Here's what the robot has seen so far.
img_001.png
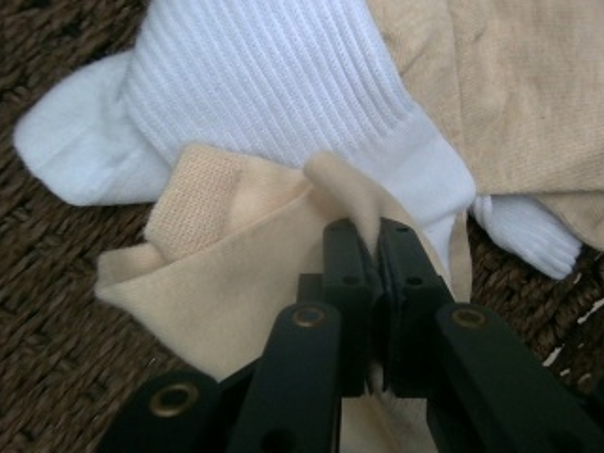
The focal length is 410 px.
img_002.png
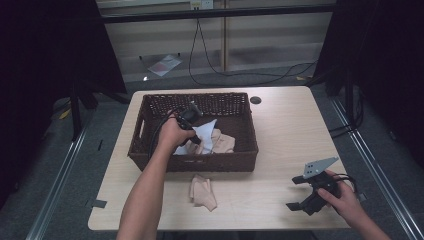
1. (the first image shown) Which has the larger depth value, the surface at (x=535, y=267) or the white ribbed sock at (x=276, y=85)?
surface at (x=535, y=267)
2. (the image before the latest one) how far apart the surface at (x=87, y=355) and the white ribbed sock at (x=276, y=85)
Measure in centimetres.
10.0
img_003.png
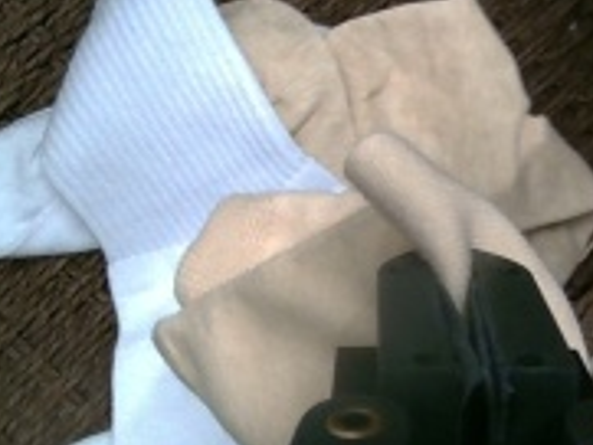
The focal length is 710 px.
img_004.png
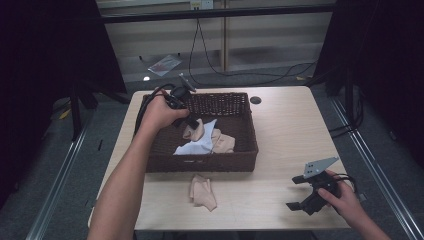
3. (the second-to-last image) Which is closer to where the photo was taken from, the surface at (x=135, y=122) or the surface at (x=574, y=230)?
surface at (x=135, y=122)
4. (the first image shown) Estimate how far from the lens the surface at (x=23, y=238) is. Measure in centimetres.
12.8
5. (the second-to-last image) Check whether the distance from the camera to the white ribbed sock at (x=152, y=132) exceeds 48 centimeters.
No
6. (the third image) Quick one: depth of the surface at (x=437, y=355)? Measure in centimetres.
7.9
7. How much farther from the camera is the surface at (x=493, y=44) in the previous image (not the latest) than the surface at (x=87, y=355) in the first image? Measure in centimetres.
11.3
